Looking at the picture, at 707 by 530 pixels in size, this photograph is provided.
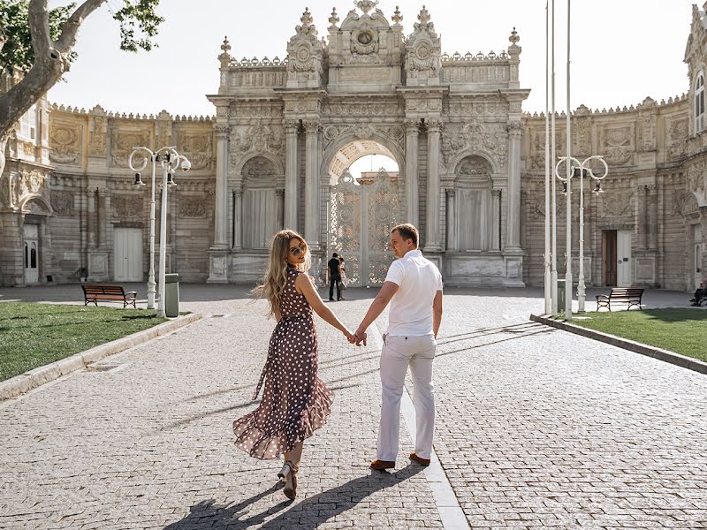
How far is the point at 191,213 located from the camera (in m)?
40.4

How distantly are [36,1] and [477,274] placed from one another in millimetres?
23740

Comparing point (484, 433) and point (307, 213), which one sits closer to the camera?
point (484, 433)

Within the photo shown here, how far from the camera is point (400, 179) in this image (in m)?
36.1

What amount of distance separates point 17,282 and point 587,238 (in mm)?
29908

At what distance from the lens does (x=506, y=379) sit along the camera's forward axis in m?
9.76

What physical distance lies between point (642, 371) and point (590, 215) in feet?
96.0

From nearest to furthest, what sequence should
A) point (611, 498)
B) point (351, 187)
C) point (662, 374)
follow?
point (611, 498)
point (662, 374)
point (351, 187)

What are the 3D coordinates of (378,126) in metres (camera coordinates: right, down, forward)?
(1.34, -7.37, 36.49)

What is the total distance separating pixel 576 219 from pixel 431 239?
30.5 feet

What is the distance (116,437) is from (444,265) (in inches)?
1174

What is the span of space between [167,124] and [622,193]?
86.0 ft

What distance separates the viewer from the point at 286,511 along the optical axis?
4737 millimetres

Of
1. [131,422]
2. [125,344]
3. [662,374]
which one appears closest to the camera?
[131,422]

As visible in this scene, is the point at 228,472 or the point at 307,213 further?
the point at 307,213

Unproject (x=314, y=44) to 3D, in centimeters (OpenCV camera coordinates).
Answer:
(-207, -1162, 3612)

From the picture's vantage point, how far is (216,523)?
14.8ft

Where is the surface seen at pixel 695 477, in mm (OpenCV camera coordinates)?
(2697, 1678, 5376)

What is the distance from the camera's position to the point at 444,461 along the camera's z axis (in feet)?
19.2

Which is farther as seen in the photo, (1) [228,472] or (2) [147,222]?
(2) [147,222]

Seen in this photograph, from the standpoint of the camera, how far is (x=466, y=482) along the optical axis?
5.28 meters

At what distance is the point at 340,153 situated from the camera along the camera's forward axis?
37481mm

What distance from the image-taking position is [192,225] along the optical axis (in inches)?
1593
